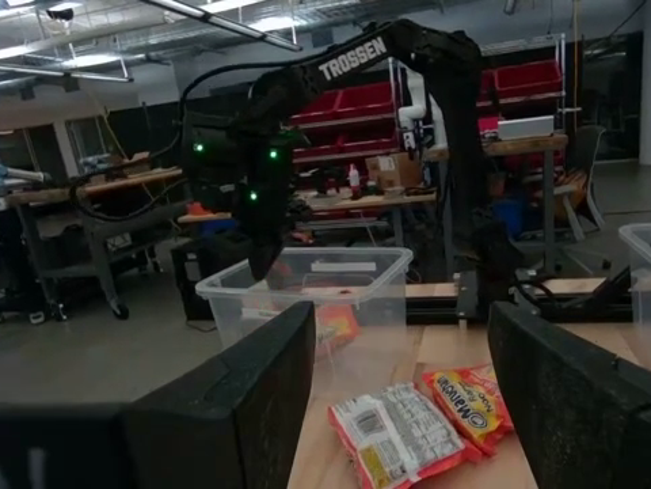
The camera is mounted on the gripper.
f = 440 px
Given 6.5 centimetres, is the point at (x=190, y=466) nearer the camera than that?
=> yes
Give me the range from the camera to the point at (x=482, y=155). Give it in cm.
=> about 62 centimetres
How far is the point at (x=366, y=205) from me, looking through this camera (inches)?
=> about 112 inches
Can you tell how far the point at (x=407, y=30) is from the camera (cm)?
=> about 56 centimetres
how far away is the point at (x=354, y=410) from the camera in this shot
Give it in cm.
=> about 45 centimetres
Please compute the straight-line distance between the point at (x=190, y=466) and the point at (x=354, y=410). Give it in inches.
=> about 17 inches
